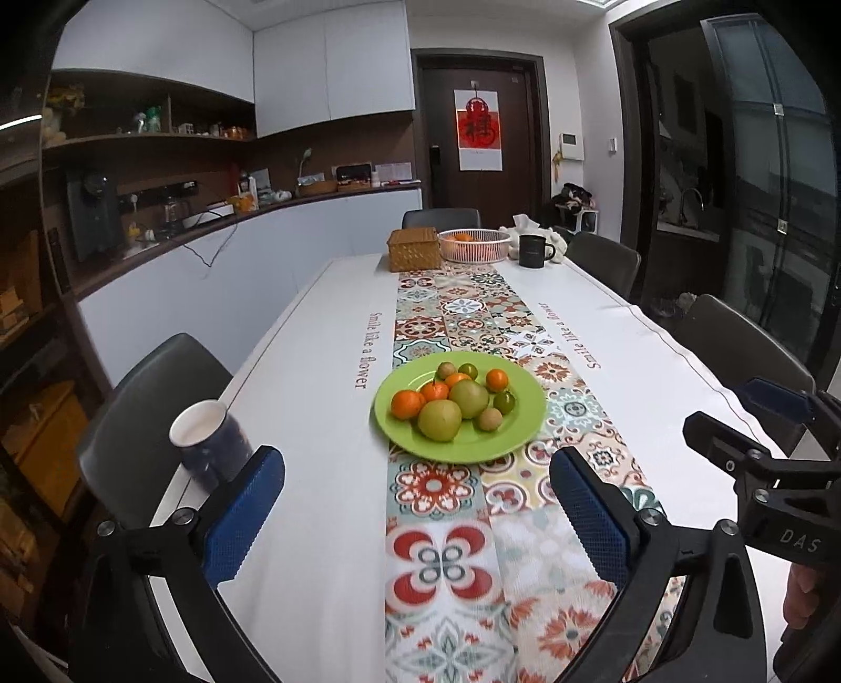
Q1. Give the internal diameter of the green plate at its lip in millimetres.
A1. 199

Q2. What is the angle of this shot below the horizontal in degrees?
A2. 29

